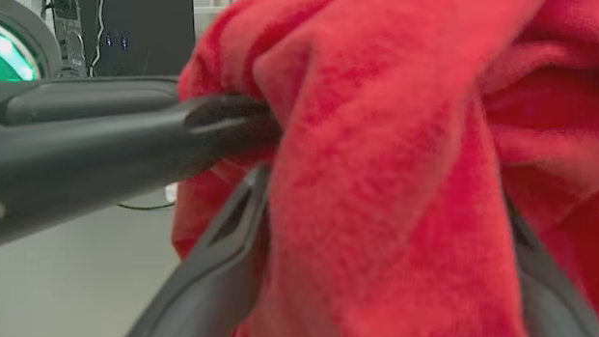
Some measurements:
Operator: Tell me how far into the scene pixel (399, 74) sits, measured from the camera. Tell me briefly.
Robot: Pixel (399, 74) has a depth from the camera of 0.063 m.
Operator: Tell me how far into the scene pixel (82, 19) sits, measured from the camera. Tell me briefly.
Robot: Pixel (82, 19) has a depth from the camera of 1.806 m.
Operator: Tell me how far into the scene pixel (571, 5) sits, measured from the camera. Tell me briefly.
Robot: Pixel (571, 5) has a depth from the camera of 0.065 m.
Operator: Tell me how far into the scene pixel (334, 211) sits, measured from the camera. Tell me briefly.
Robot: Pixel (334, 211) has a depth from the camera of 0.065 m.
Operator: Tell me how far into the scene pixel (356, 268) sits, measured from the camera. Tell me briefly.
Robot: Pixel (356, 268) has a depth from the camera of 0.064 m.
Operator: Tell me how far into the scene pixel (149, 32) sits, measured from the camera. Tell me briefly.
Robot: Pixel (149, 32) has a depth from the camera of 2.021 m.
